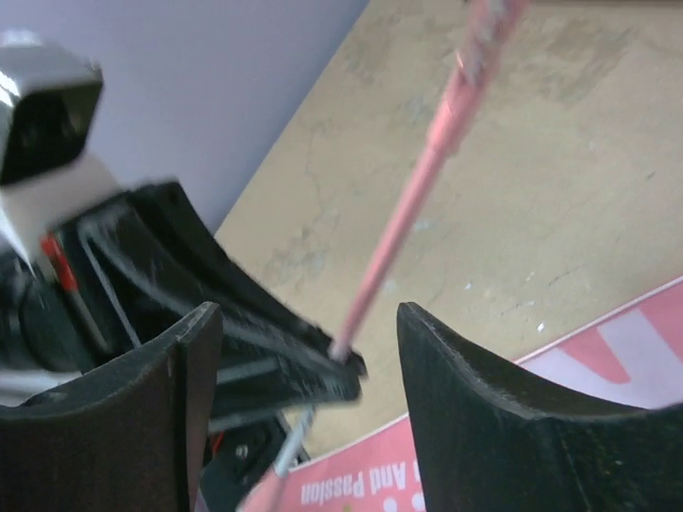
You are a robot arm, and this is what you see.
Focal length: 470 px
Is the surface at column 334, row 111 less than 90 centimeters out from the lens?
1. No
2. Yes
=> 2
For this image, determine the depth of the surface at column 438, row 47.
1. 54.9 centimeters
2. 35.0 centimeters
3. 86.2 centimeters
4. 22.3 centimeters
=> 1
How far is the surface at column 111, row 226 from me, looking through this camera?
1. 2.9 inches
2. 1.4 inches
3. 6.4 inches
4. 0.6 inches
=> 3
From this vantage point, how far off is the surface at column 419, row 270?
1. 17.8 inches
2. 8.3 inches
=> 1
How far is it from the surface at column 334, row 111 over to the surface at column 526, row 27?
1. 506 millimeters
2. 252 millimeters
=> 2
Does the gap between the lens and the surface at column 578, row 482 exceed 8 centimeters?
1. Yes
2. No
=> 2
